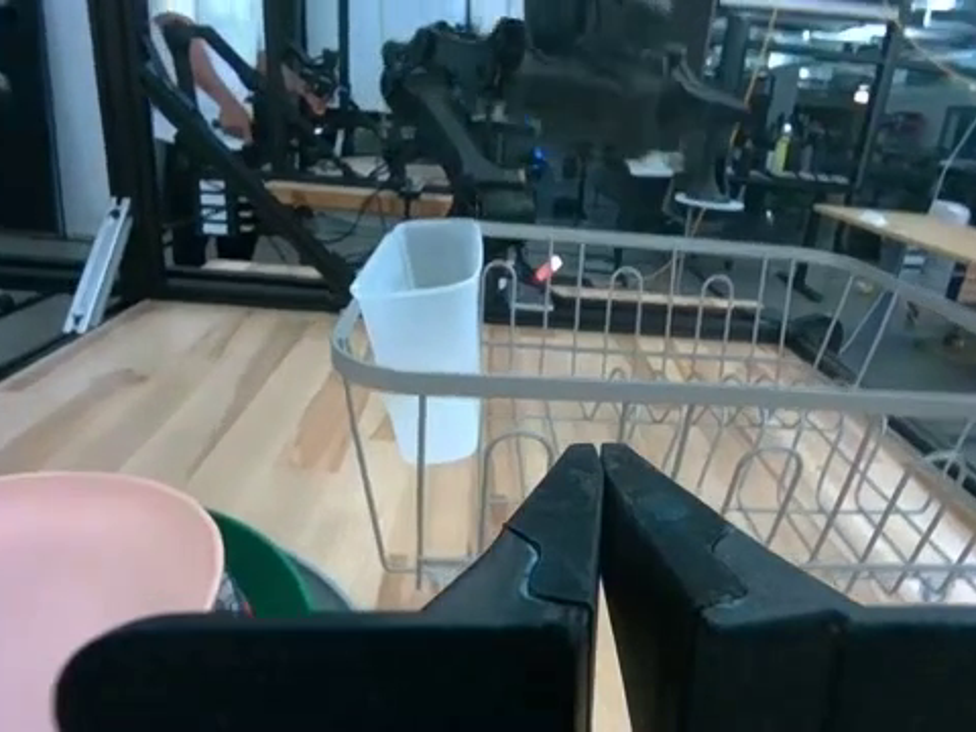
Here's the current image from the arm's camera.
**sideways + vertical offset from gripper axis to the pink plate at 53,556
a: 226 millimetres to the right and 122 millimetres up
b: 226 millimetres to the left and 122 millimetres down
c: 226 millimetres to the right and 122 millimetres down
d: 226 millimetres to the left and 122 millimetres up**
b

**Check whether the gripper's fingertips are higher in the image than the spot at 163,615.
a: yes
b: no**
a

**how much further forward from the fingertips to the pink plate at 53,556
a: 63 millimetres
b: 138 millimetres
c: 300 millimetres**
b

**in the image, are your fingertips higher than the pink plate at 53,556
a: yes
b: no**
a

